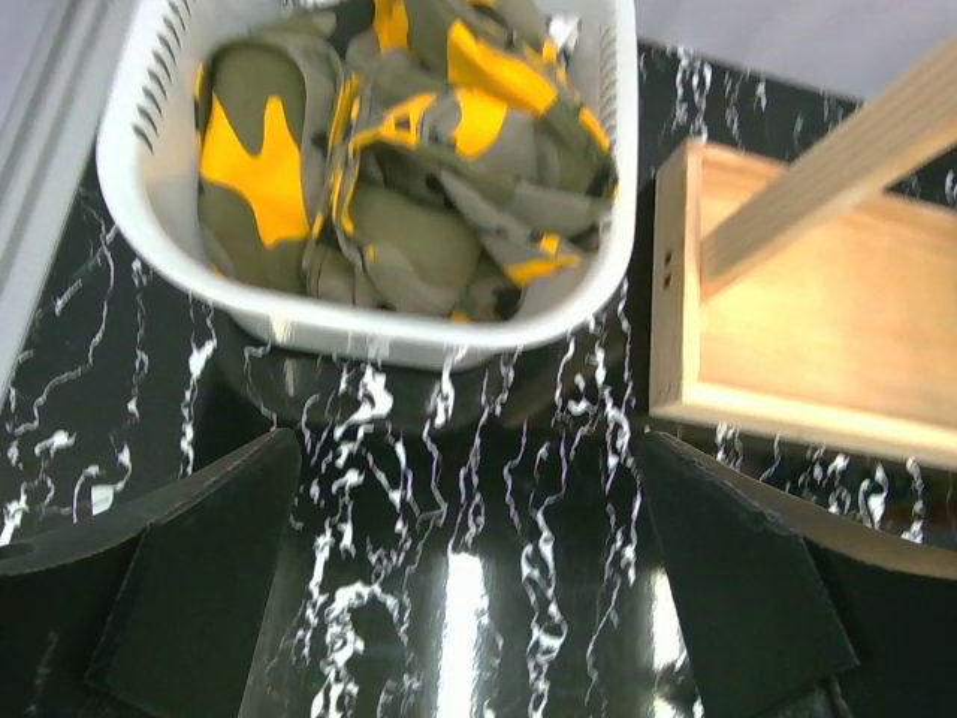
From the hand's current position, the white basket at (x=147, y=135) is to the left.
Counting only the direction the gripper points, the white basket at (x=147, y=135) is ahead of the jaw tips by 202 mm.
